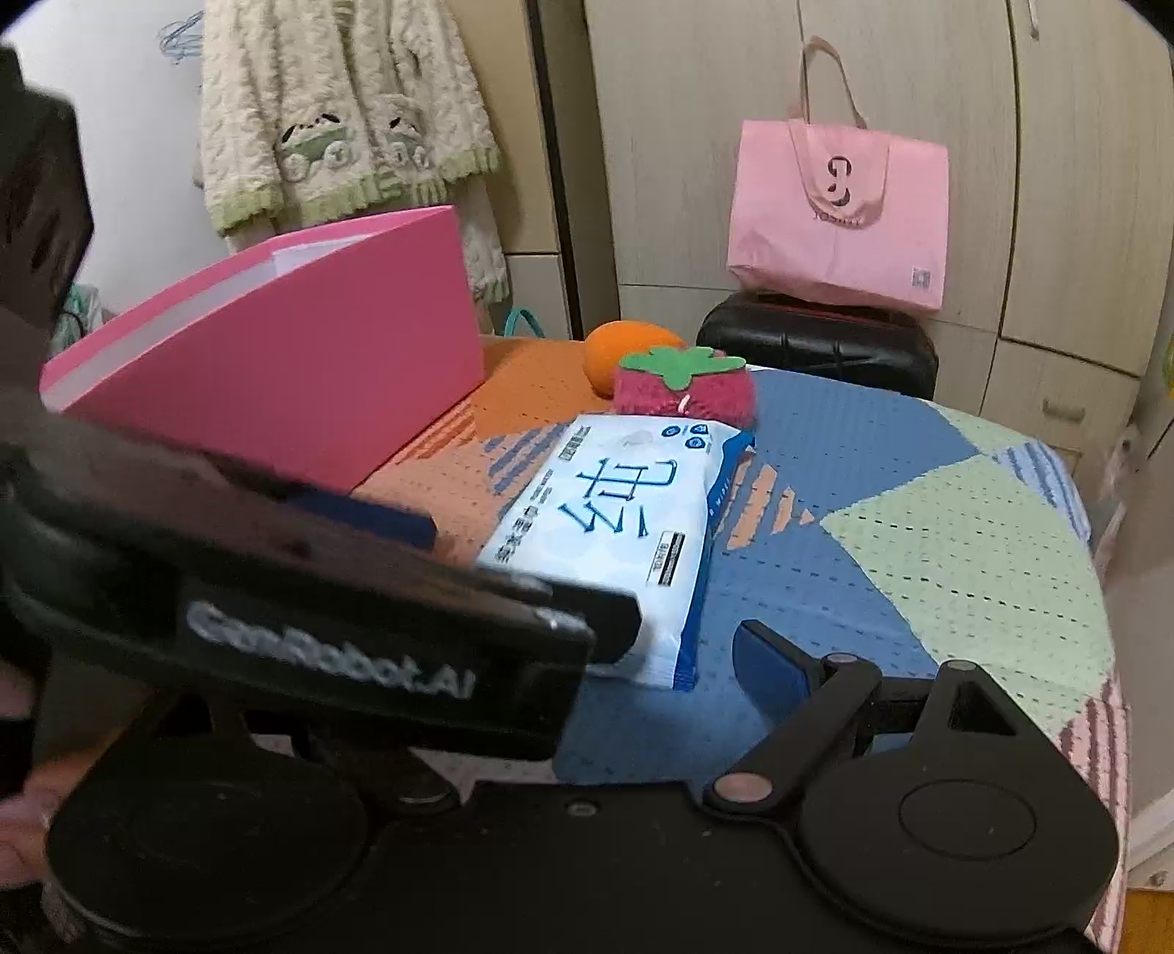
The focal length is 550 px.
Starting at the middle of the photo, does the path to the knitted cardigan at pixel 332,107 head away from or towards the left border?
Towards
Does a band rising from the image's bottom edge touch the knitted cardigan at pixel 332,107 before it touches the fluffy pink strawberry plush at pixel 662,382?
No
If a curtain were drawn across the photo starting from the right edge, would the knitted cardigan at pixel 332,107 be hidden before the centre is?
No
